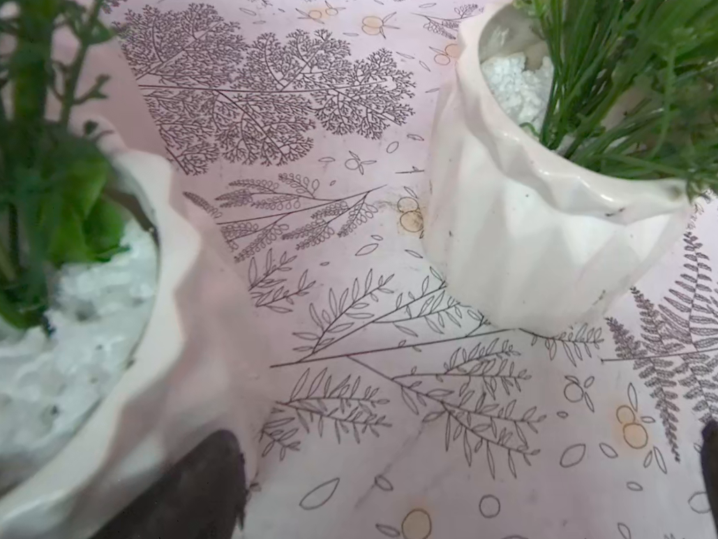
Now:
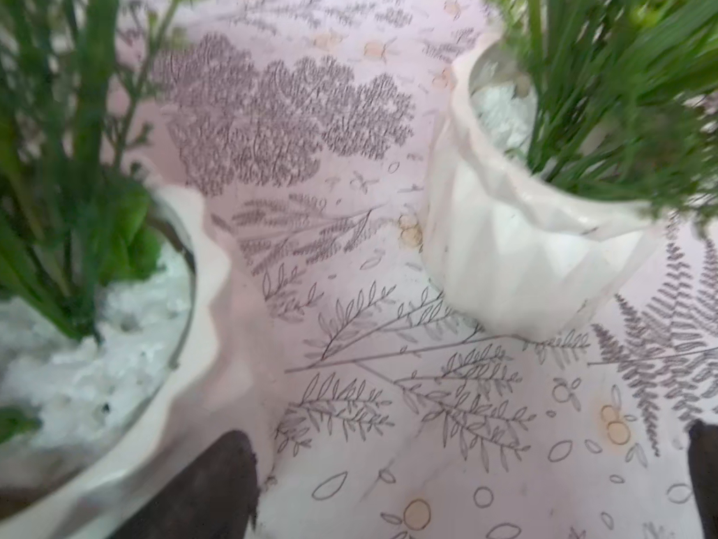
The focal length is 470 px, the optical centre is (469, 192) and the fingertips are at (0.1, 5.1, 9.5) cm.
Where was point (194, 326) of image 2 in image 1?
[155, 315]
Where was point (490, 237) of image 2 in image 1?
[501, 218]
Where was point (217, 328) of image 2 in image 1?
[183, 318]
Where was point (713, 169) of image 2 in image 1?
out of view
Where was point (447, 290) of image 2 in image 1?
[451, 279]
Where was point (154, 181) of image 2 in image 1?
[113, 146]
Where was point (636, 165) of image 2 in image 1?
[671, 137]
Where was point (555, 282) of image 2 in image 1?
[572, 270]
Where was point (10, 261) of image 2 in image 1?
out of view
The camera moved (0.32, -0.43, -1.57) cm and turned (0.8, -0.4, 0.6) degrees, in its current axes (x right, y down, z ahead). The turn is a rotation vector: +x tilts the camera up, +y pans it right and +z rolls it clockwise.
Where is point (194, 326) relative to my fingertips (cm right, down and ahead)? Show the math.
Same point in image 1: (155, 315)
Lens distortion: small
With the camera's turn undone = (155, 315) rotated by (-0.8, 0.4, -0.6) degrees = (160, 325)
Shift in x = 160 - 194 = -34 px
Pixels from centre = 160 - 469 = -309 px
Depth = (focal length * move right - pixels from centre * move ahead) / shift = (470 * 0.32 - (-309) * (-1.57)) / (-34) = (150.4 - 485.13) / (-34) = -334.73 / (-34) = 9.8 cm
Right of the camera ≈ -5.8 cm
Down from the camera ≈ 2.6 cm
Offset = (right, down, depth) - fingertips = (-5.8, 2.6, 9.8) - (0.1, 5.1, 9.5) = (-5.9, -2.5, 0.3) cm
Between the fingers? no
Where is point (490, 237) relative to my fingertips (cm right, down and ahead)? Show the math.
Same point in image 1: (501, 218)
Lens distortion: small, but non-square pixels can throw off triangulation
Depth by eye ≈ 14.9 cm
Right of the camera = (x - centre x) * depth / focal length = (490 - 469) * 14.9 / 470 = 0.7 cm
Down from the camera = (y - centre y) * depth / focal length = (237 - 192) * 14.9 / 470 = 1.4 cm
Offset = (right, down, depth) - fingertips = (0.7, 1.4, 14.9) - (0.1, 5.1, 9.5) = (0.6, -3.7, 5.4) cm
Between the fingers? no
